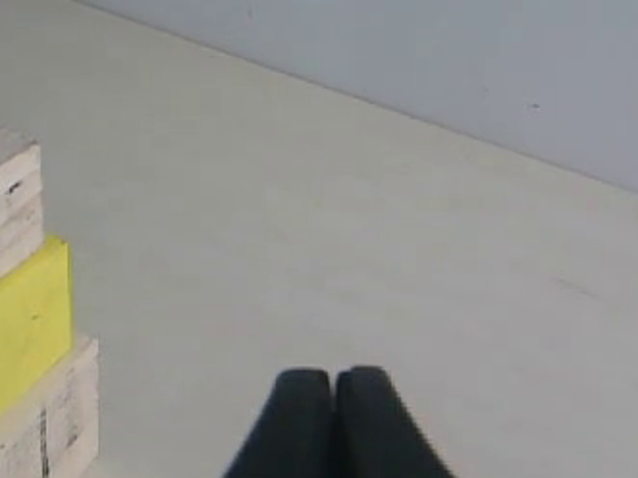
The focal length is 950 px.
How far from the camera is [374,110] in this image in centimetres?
76.3

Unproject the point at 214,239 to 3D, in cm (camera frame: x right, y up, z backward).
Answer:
(-6.6, 0.0, -60.7)

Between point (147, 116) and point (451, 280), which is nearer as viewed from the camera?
point (451, 280)

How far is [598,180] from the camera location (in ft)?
2.387

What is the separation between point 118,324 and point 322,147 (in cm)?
23.8

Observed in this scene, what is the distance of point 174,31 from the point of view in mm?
814

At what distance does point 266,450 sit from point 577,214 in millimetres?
625

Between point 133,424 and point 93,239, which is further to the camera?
point 93,239

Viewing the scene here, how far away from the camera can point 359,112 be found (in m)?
0.757

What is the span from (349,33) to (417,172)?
0.428ft

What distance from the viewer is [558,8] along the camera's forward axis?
0.664 meters

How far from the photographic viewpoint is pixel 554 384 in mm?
553

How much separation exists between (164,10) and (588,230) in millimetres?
398

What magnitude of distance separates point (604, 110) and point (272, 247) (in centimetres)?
27.2

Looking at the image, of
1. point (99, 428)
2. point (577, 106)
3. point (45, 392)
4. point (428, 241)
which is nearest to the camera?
point (45, 392)

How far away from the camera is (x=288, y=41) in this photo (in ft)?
2.536

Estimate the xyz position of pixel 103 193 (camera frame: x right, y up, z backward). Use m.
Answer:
(-0.143, 0.030, -0.628)

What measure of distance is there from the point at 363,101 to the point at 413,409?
323 millimetres

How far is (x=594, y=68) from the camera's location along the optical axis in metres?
0.678

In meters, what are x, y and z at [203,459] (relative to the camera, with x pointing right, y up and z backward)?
(-0.057, -0.107, -0.475)

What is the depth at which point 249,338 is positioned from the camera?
0.544m

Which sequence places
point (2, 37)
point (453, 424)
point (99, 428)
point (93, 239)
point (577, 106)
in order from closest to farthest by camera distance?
point (99, 428) < point (453, 424) < point (93, 239) < point (577, 106) < point (2, 37)

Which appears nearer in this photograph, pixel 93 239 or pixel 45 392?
pixel 45 392
